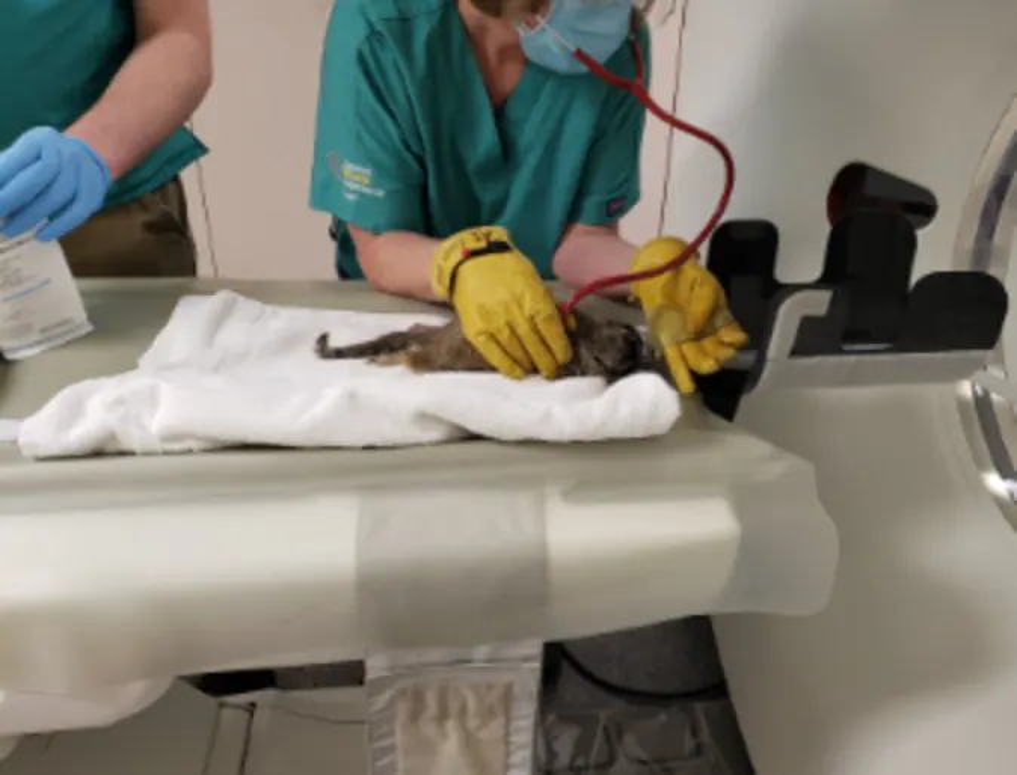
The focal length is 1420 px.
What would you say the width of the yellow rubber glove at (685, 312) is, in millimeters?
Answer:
99 millimeters
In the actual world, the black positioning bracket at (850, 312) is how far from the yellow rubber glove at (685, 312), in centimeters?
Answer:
19.1 centimeters
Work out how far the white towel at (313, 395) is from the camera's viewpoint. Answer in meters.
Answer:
1.522 meters
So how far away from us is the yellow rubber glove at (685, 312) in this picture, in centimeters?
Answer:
169.0 centimeters
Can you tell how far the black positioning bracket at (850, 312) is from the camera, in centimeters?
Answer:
164.3 centimeters
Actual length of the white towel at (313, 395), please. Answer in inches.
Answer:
27.1 inches
